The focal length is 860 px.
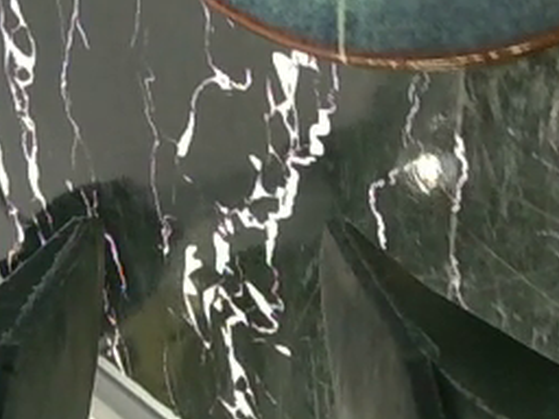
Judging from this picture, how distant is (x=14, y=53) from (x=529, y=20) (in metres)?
0.249

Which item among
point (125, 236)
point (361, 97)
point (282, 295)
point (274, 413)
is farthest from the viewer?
point (125, 236)

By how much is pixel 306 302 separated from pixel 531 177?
0.091 meters

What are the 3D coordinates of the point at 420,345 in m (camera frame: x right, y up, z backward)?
(0.015, -0.014, -0.093)

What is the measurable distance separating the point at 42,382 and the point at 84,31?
0.694ft

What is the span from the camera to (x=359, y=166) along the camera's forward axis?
0.217 metres

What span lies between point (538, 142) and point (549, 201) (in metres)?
0.013

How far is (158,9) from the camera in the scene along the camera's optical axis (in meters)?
0.254

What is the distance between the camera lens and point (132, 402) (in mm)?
371

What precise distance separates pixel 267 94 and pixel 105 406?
21.2cm

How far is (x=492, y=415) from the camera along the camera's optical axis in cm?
6.9

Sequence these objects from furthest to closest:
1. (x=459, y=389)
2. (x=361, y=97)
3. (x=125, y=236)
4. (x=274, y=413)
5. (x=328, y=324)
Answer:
(x=125, y=236), (x=274, y=413), (x=361, y=97), (x=328, y=324), (x=459, y=389)

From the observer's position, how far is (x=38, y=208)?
371 millimetres

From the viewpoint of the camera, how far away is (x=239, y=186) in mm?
257

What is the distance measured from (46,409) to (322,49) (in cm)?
9.7

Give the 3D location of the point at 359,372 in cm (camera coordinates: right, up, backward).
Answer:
(1.0, -2.1, -11.5)

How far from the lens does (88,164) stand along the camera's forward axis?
0.322m

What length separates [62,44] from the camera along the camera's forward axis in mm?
304

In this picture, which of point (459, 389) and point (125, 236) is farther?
point (125, 236)

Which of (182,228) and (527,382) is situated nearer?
(527,382)

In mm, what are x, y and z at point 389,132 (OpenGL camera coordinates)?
(26, 19, -205)

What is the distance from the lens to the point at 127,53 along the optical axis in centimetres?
27.5
